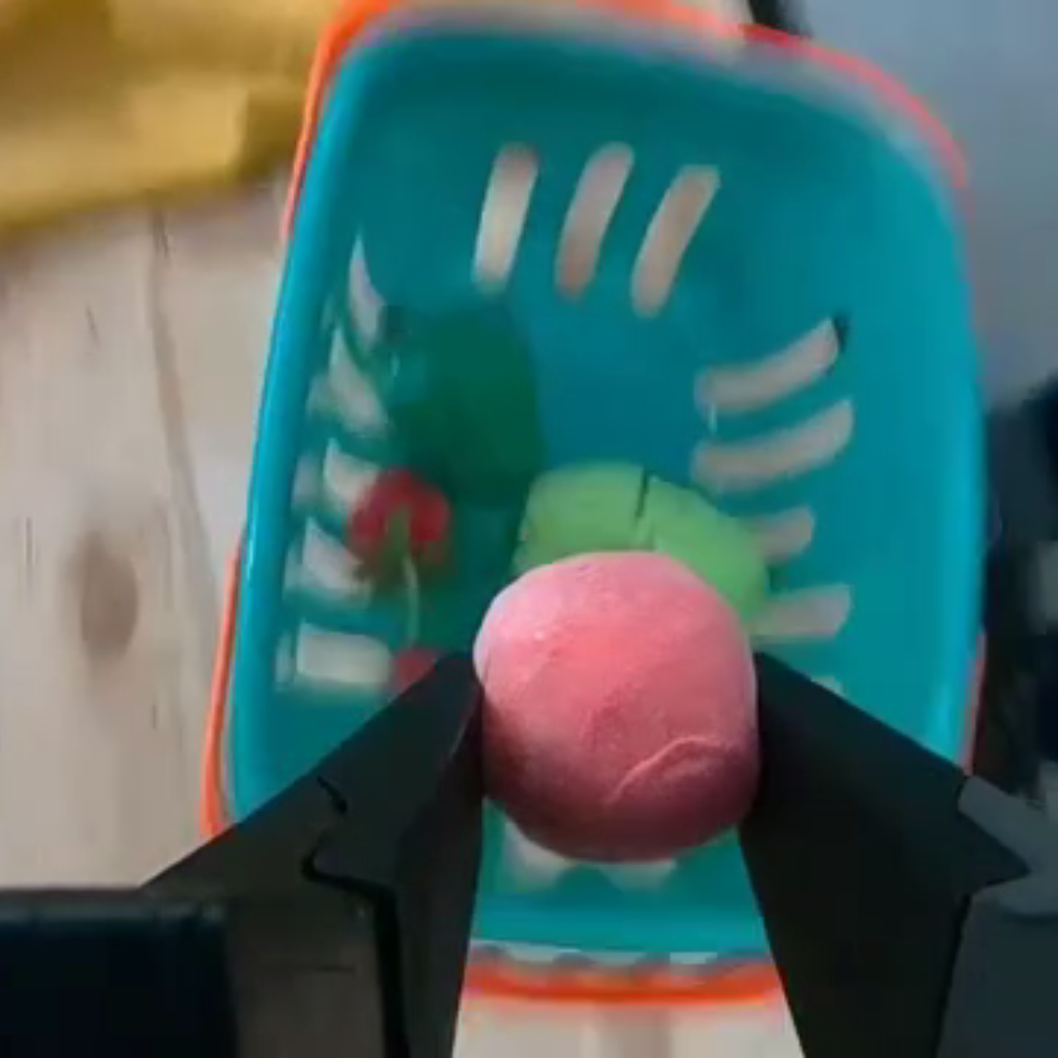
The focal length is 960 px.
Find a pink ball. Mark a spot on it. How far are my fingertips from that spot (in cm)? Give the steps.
Where the fingertips would meet: pixel (623, 703), depth ≈ 11.0 cm
Pink ball: pixel (618, 677), depth ≈ 9.5 cm
Ahead = object depth − fingertip depth = 9.5 − 11.0 = -1.5 cm
Right of the fingertips ≈ -0.2 cm
Down from the fingertips ≈ -0.5 cm
Straight-line distance = √(ahead² + right² + down²) = √((-1.5)² + (-0.2)² + (-0.5)²) = 1.6 cm
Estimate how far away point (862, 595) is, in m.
0.26
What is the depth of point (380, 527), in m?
0.27
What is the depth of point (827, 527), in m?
0.28
